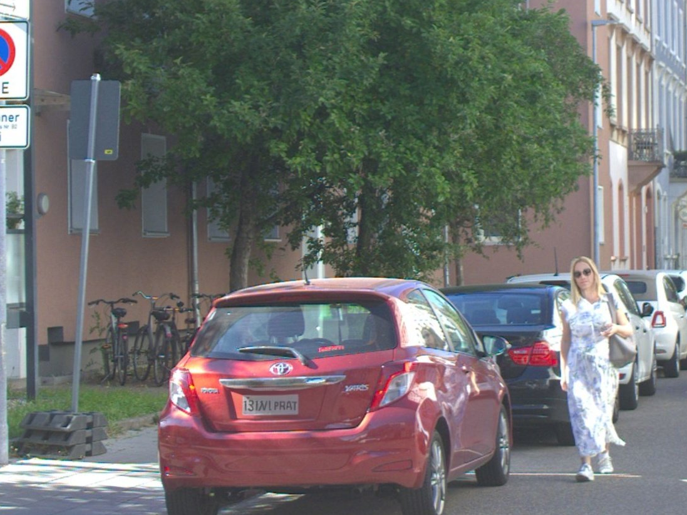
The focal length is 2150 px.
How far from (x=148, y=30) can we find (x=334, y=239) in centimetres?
944

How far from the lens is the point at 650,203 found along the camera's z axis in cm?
6212

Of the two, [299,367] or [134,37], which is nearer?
[299,367]

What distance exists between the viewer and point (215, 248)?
105 feet

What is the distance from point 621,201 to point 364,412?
41732mm

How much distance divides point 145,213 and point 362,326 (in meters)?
16.8

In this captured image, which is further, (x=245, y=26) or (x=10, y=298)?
(x=245, y=26)

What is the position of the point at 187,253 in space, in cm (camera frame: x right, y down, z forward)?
(-225, -6, 3097)

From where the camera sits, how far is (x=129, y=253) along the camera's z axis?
28515mm

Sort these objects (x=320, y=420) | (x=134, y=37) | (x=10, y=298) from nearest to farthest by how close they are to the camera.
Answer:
(x=320, y=420) < (x=10, y=298) < (x=134, y=37)

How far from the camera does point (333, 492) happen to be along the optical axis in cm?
1291

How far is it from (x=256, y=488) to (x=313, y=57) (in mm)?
13605

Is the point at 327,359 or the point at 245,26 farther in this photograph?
the point at 245,26

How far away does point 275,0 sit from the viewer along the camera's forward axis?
1024 inches

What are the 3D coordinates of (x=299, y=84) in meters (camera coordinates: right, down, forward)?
(-0.51, -2.01, 25.09)

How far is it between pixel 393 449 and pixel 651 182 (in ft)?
161

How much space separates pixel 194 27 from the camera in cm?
2637

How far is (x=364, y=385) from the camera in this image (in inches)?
491

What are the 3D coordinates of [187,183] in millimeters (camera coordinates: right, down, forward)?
(-1993, -946, 27401)

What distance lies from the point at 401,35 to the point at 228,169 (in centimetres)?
342

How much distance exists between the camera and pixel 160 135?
29.9 metres

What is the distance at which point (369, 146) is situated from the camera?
2522 centimetres

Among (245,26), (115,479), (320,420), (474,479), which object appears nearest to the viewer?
(320,420)
